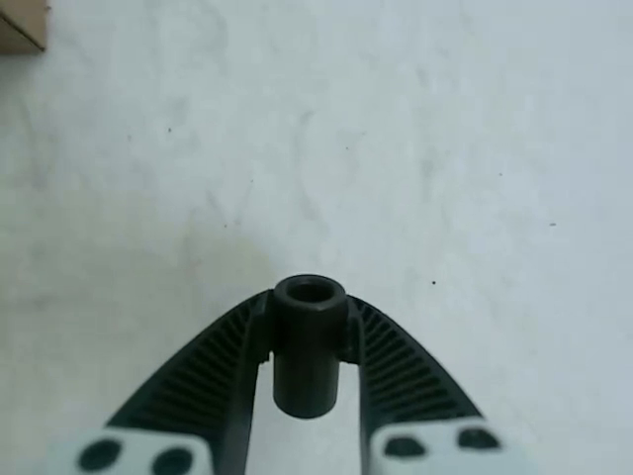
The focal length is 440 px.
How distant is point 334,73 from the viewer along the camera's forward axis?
173 millimetres

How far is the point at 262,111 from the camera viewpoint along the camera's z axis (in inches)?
6.69

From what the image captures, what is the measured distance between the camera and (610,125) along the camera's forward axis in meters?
0.188

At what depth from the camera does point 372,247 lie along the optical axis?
17.4 cm

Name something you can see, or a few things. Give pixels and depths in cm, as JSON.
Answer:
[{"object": "box", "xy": [18, 24], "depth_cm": 14.6}, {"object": "black sleeve", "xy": [309, 346], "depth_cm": 12.0}]

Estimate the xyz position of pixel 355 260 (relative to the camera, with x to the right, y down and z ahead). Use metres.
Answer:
(0.011, 0.009, 0.173)

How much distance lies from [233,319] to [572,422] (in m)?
0.152

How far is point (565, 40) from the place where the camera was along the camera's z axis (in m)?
0.184

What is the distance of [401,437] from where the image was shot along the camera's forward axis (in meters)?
0.078

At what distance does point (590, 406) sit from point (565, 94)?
0.425 feet

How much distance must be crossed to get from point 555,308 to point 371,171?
0.095 metres

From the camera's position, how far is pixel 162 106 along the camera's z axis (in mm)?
165

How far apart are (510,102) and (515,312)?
0.085 m

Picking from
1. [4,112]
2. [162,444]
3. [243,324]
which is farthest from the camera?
[4,112]

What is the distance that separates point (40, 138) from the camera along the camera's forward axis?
159 millimetres

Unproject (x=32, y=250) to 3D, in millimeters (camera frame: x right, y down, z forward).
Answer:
(-104, 5, 159)

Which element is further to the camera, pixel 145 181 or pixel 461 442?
pixel 145 181

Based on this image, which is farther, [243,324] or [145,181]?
[145,181]
